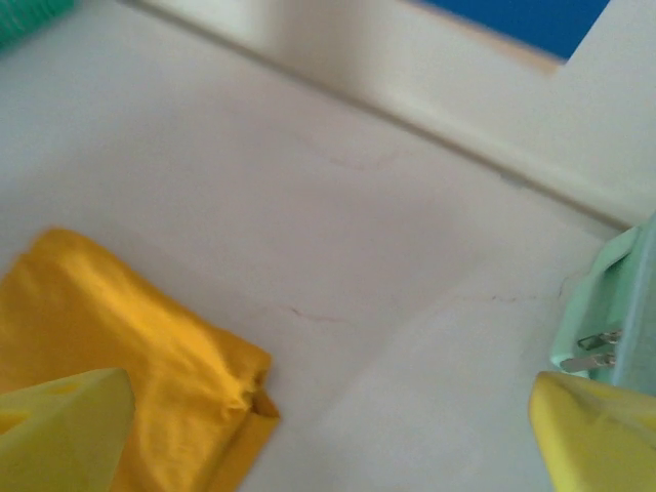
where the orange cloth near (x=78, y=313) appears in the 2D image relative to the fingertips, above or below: above
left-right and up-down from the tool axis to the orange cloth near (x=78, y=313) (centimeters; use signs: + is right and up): (-22.5, -14.2)
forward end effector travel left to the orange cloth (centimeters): 22.1
